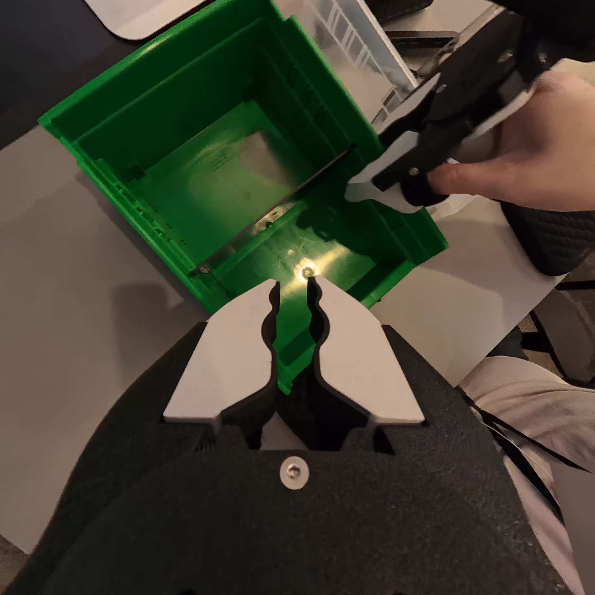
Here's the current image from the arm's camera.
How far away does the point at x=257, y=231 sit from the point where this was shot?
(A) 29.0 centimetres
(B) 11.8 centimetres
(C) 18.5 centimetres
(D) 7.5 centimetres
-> A
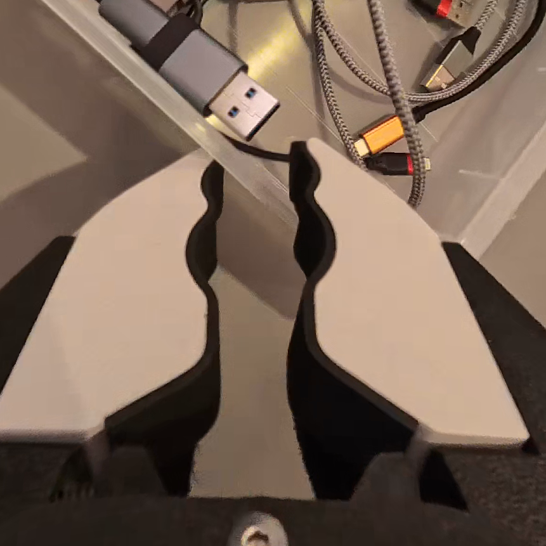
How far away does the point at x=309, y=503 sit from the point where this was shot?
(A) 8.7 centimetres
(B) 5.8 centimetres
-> B
